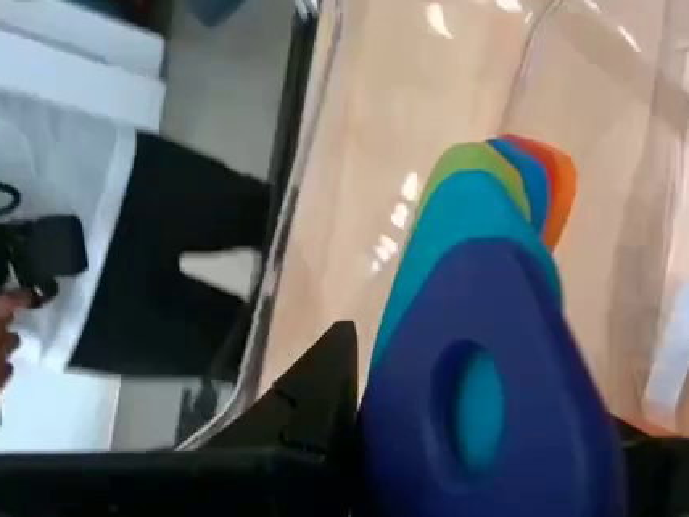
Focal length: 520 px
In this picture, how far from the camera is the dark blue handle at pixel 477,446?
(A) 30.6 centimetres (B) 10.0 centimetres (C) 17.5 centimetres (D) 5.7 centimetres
(D)
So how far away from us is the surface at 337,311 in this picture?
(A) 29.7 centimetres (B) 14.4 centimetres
(A)
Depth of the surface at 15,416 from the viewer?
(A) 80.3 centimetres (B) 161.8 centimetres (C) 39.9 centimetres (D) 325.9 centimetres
(D)
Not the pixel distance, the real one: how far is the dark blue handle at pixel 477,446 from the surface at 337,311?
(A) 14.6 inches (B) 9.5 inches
(B)
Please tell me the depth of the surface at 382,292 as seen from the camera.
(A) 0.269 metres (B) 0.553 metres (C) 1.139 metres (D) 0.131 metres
(A)
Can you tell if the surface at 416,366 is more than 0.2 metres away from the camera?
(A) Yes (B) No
(B)
